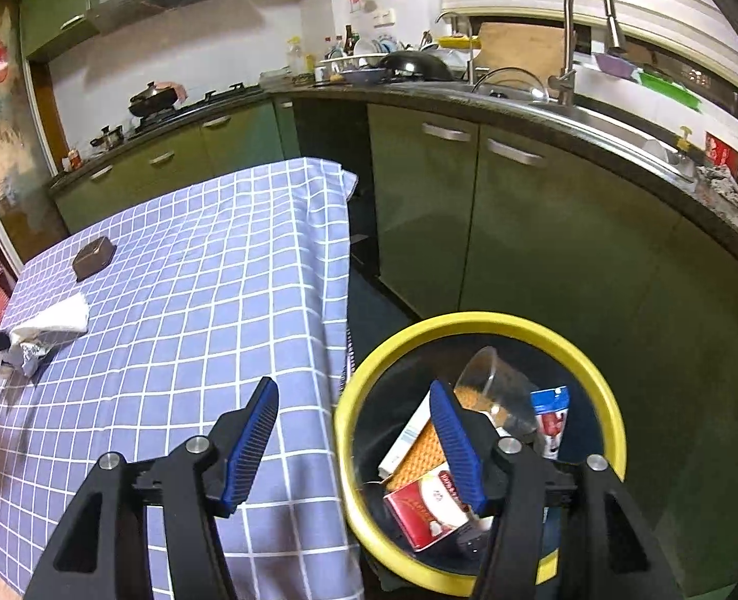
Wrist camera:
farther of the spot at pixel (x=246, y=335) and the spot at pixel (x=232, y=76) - the spot at pixel (x=232, y=76)
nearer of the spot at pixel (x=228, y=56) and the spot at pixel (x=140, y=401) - the spot at pixel (x=140, y=401)
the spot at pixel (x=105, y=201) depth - 111.3 centimeters
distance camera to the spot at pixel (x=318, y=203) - 38.1 centimeters
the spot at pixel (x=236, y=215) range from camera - 36.5 centimeters
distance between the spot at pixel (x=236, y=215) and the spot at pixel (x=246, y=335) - 21.4 centimeters
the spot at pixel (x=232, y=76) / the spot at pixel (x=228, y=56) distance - 14.9 centimeters
